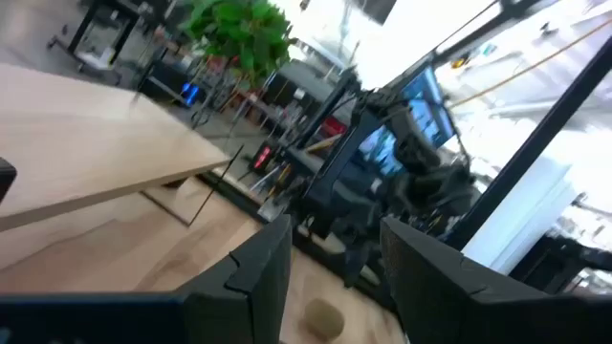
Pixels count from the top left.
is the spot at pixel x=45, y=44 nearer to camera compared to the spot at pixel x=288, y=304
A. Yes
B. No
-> B
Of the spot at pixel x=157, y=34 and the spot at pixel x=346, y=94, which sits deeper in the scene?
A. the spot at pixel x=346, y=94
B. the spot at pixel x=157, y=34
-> B
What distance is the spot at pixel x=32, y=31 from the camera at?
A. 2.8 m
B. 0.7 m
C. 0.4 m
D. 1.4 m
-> A
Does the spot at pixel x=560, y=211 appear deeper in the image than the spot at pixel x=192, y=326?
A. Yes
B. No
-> A
